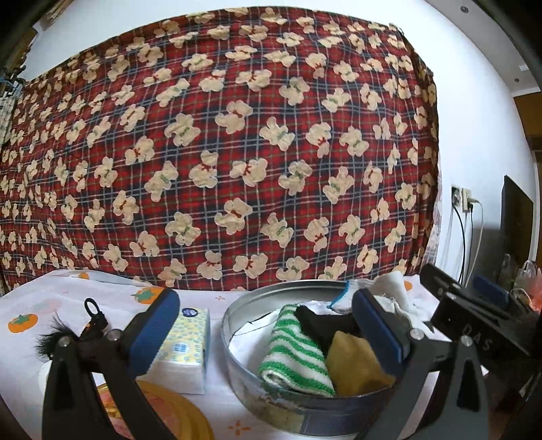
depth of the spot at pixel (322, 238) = 458 millimetres.
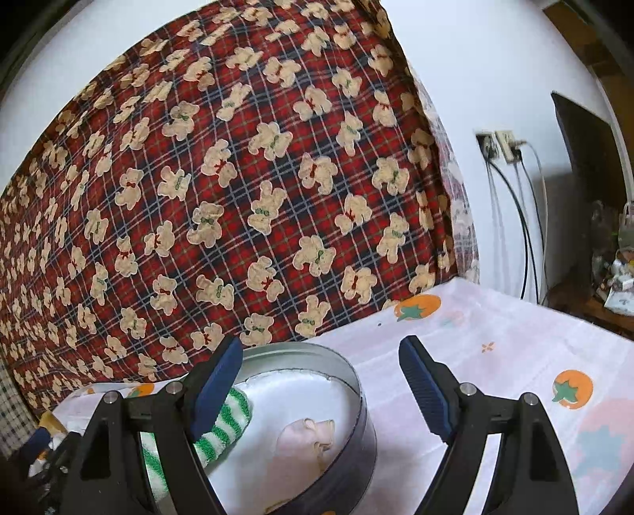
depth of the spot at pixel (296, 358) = 307 millimetres.
